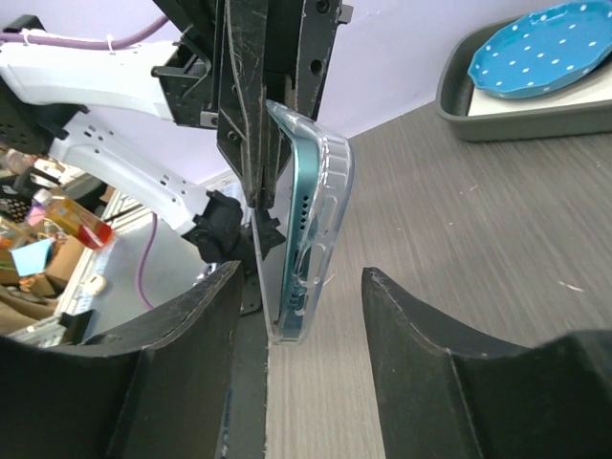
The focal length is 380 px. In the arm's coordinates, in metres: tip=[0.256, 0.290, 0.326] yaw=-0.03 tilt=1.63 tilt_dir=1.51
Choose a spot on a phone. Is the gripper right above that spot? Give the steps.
Phone: at (316, 181)
Spot straight below the gripper: (441, 452)
Offset right in the picture: about 0.027 m (measured in the arm's xy plane; from this camera angle, the point appears left of the landing spot)
Offset up in the picture: about -0.007 m (measured in the arm's xy plane; from this camera angle, the point appears above the landing spot)
Picture right, in the arm's axes = (cos(yaw), sin(yaw)) = (cos(-0.03), sin(-0.03)) = (1.000, -0.030)
Picture up, in the arm's axes = (-sin(yaw), cos(yaw)) = (0.030, 1.000)
Move = offset right * picture right + offset up * picture up = 0.027 * (1.000, -0.030) + (-0.007) * (0.030, 1.000) = (0.027, -0.008) m
New position = tip + move = (0.256, 0.290) + (0.027, -0.008) = (0.283, 0.282) m
Distance to move = sqrt(0.027^2 + (-0.008)^2) = 0.028 m
Lined up (within 0.02 m)? 0.028 >= 0.02, so no
